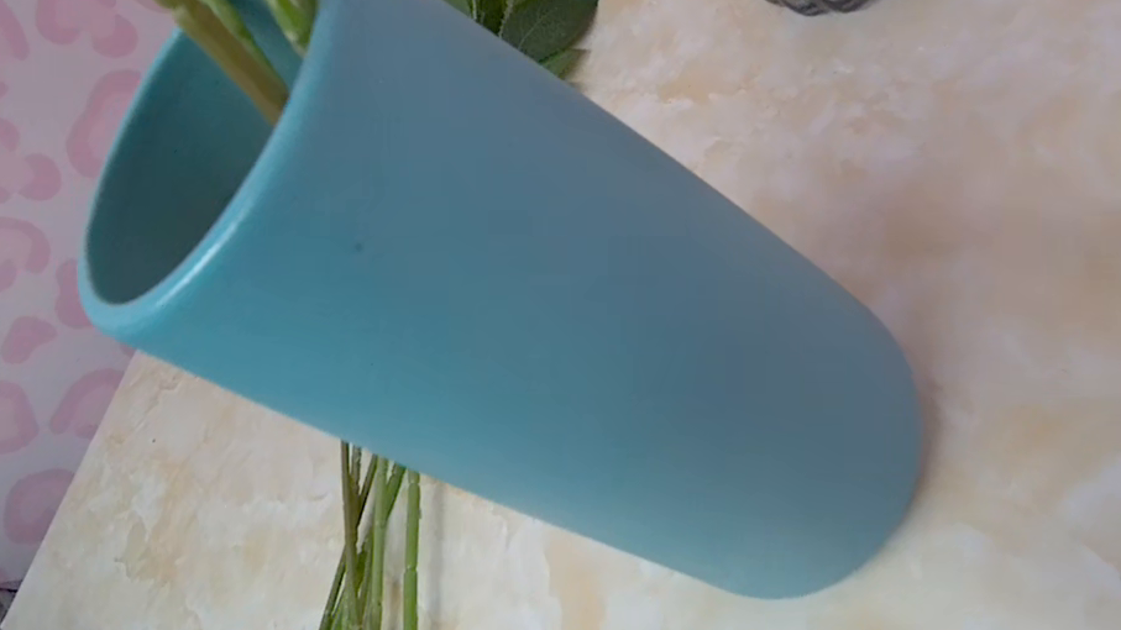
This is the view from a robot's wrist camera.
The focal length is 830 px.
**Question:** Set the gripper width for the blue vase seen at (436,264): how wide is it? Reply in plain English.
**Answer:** Width-wise, the blue vase seen at (436,264) comes in at 7 cm.

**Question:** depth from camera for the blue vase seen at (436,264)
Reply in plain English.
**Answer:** The z-distance from the camera to the blue vase seen at (436,264) is 13 cm.

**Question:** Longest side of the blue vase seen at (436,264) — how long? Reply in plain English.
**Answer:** From one end to the other, the blue vase seen at (436,264) is roughly 22 cm.

